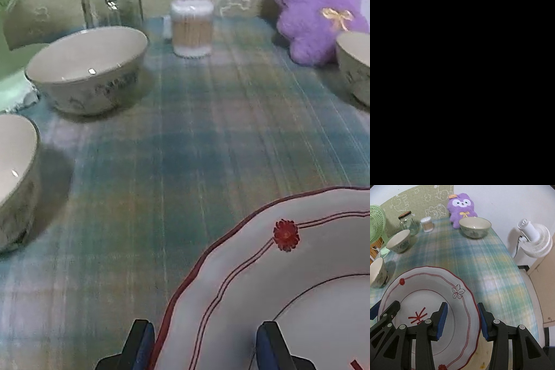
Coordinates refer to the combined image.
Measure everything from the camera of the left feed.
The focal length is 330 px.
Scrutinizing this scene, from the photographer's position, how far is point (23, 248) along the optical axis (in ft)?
0.791

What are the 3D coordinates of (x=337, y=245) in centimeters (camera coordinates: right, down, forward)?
(6.5, 2.4, 13.1)

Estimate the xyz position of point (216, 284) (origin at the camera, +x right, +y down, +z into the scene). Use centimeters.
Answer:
(1.1, 3.5, 11.4)

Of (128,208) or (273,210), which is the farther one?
(128,208)

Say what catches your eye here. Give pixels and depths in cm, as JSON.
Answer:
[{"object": "cotton-swab tub", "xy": [193, 26], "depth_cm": 39.2}]

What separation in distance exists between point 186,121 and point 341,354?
264 millimetres

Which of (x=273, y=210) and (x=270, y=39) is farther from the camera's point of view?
(x=270, y=39)

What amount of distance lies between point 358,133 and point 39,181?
0.304 metres

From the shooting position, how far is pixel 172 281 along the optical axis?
21.8 cm

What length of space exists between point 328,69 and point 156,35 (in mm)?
253

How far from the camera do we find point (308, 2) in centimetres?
37.5

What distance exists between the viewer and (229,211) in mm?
255

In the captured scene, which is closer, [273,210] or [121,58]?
[273,210]

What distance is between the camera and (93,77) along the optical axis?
274 mm

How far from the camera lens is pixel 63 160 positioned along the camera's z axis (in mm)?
305

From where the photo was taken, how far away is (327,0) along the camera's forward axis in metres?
0.366

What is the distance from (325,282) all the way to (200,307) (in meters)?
0.059

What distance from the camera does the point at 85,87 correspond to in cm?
28.0
